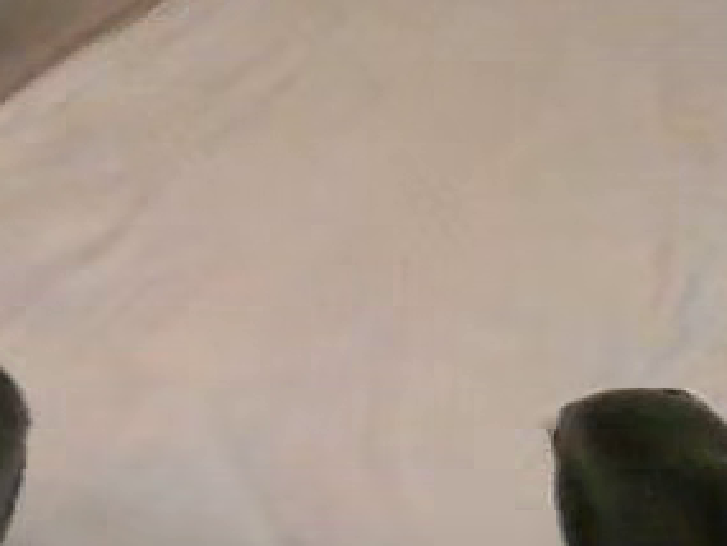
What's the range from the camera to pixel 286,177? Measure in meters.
0.605 meters.
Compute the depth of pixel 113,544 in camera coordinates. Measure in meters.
0.368 meters.
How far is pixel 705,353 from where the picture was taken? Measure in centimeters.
47.0 centimeters.
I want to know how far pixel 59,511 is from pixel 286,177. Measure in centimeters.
27.9 centimeters.
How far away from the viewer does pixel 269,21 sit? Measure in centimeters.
85.8 centimeters.
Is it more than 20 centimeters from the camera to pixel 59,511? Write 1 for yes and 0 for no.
1
